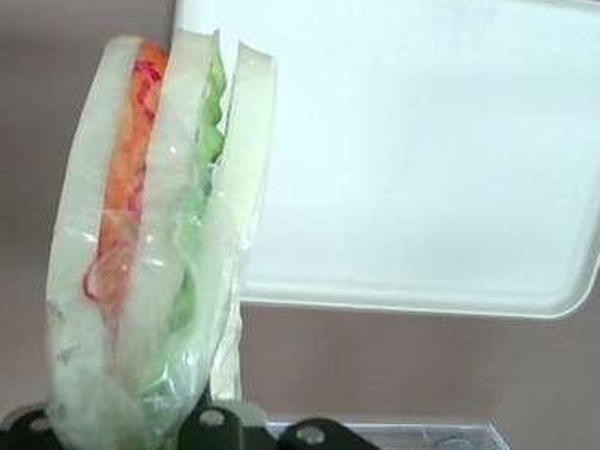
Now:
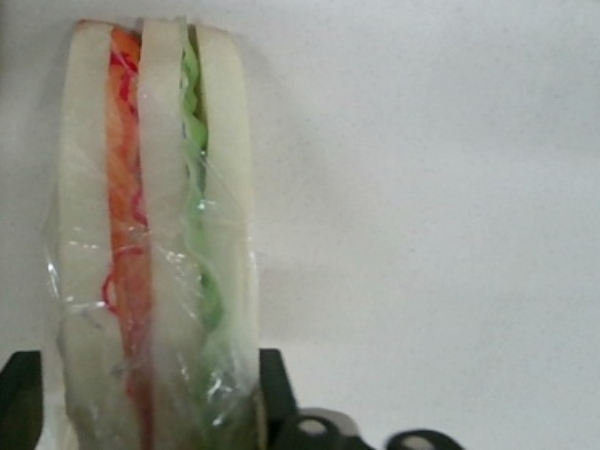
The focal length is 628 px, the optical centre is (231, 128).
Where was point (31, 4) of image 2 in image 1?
[209, 1]
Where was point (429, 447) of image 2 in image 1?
on the gripper
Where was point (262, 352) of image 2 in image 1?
on the gripper
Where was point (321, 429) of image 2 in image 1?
on the gripper
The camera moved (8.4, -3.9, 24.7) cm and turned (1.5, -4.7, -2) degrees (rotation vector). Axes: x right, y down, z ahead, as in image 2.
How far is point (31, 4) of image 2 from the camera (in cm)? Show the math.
In image 1: (209, 1)
Lens distortion: small
Without the rotation = (209, 1) rotated by (-1.5, 4.7, 2) degrees = (265, 18)
Disparity in x = 265 - 31 = 234 px
Pixels from centre = 265 - 231 = 34 px
Depth = (focal length * move right - pixels from centre * move ahead) / disparity = (628 * 8.4 - 34 * 24.7) / 234 = (5275.2 - 839.8) / 234 = 4435.4 / 234 = 19.0 cm
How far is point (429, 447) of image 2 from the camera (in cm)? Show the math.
In image 1: it moves with the camera, so can't triangulate
Depth by eye: about 10.4 cm
